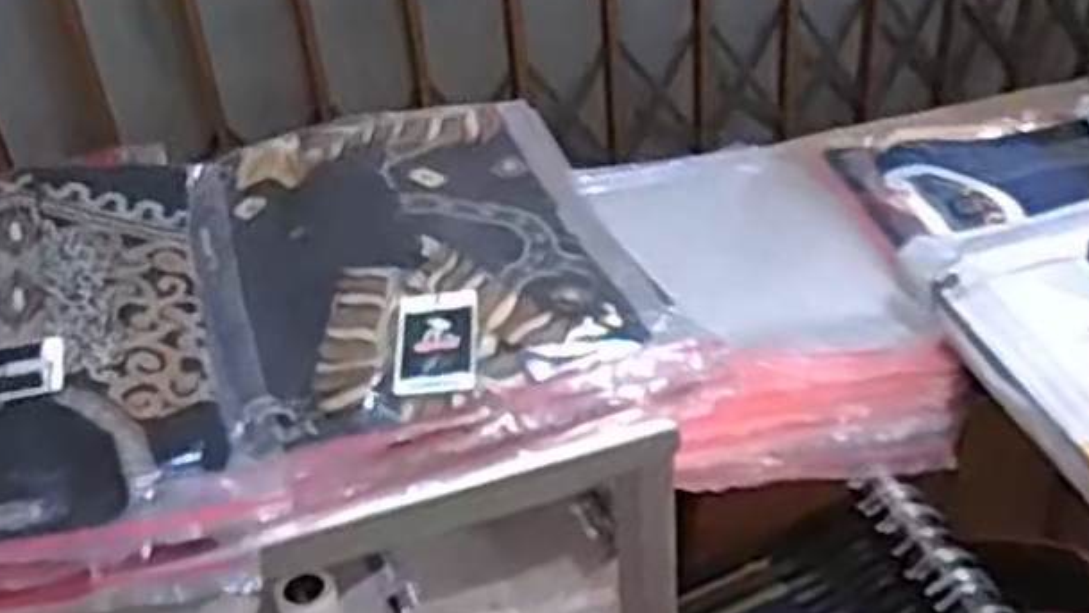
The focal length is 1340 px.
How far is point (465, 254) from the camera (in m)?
0.930
